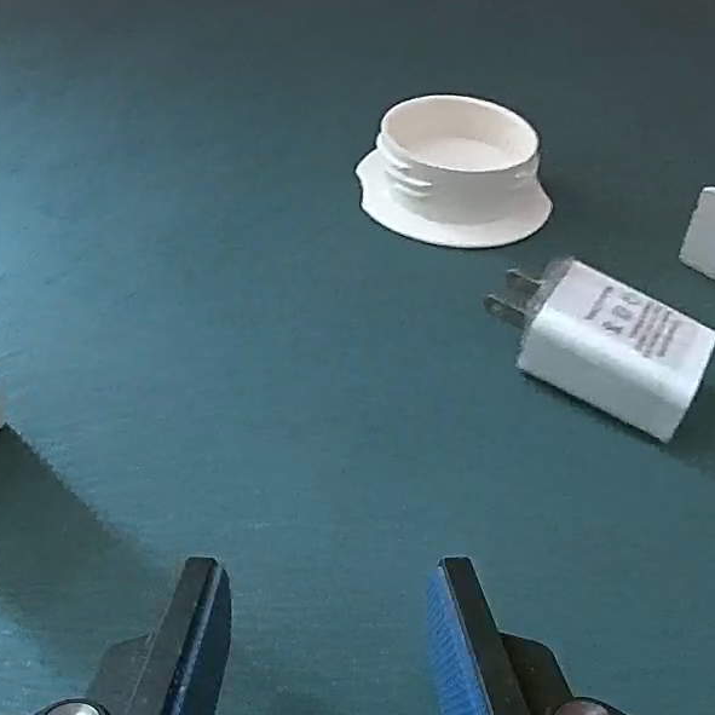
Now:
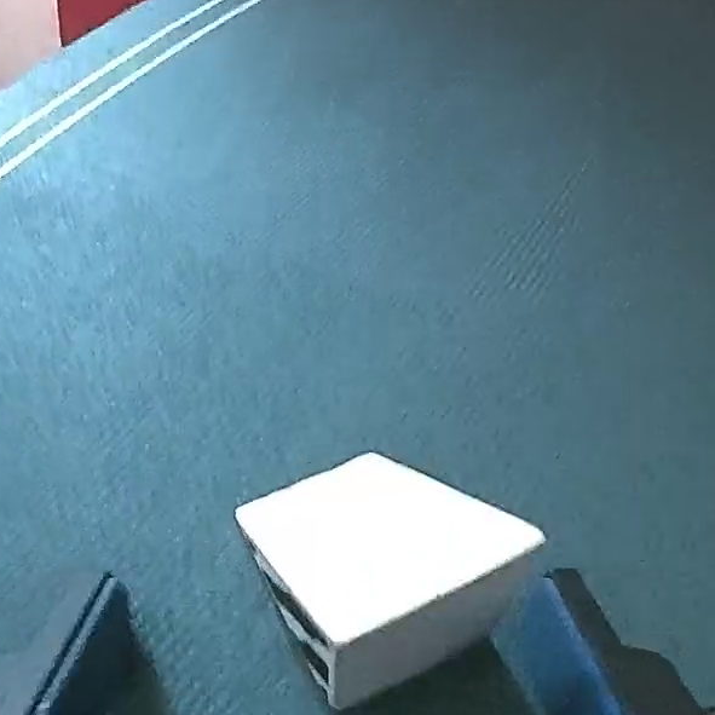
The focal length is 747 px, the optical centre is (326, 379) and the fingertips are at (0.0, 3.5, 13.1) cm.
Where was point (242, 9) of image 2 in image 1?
out of view
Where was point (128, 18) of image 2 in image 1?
out of view
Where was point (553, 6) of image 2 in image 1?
[100, 27]
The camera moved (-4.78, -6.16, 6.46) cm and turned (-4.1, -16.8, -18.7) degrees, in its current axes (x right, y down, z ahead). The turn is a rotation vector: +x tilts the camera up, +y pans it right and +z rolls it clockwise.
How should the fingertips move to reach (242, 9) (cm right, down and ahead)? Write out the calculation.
Match in image 1: out of view, so can't triangulate
Depth: about 27.7 cm
Right of the camera: about -3.4 cm
Down from the camera: about -15.1 cm
From the fingertips = (right, down, depth) - fingertips = (-3.4, -15.1, 27.7) - (0.0, 3.5, 13.1) = (-3.4, -18.6, 14.6) cm
If I closed now, would that point be between the fingertips? no
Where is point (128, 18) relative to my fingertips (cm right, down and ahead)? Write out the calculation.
Match in image 1: out of view, so can't triangulate
Depth: about 27.6 cm
Right of the camera: about -8.2 cm
Down from the camera: about -15.0 cm
From the fingertips = (right, down, depth) - fingertips = (-8.2, -15.0, 27.6) - (0.0, 3.5, 13.1) = (-8.2, -18.5, 14.5) cm
If I closed now, would that point be between the fingertips? no
